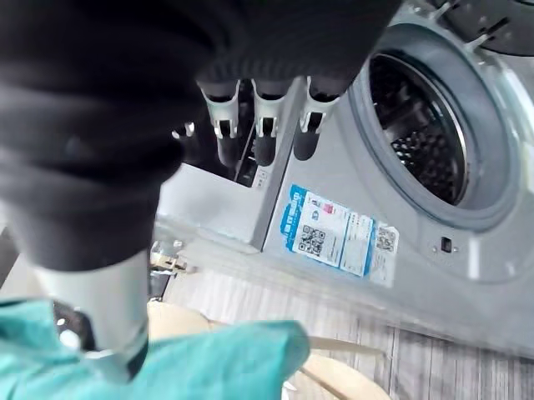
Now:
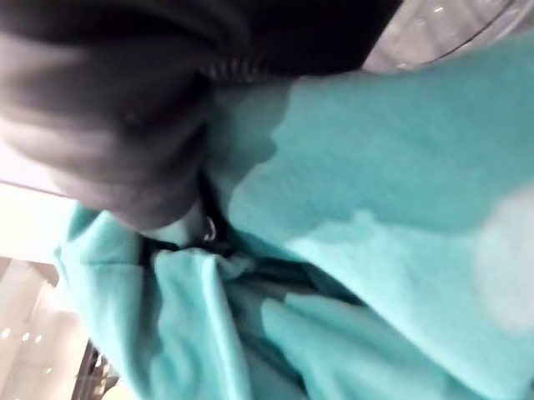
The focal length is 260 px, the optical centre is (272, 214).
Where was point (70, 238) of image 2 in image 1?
out of view
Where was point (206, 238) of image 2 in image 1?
moved
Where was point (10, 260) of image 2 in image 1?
out of view
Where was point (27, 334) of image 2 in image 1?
out of view
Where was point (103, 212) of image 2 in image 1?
out of view
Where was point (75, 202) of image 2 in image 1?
out of view
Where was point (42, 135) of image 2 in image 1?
out of view
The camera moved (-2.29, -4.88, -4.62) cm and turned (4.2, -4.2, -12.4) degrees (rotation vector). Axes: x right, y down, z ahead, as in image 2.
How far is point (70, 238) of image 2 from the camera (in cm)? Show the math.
In image 1: out of view, so can't triangulate
Depth ≈ 6.4 cm
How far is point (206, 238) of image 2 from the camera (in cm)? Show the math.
In image 1: it moved, so can't triangulate
Depth ≈ 7.9 cm
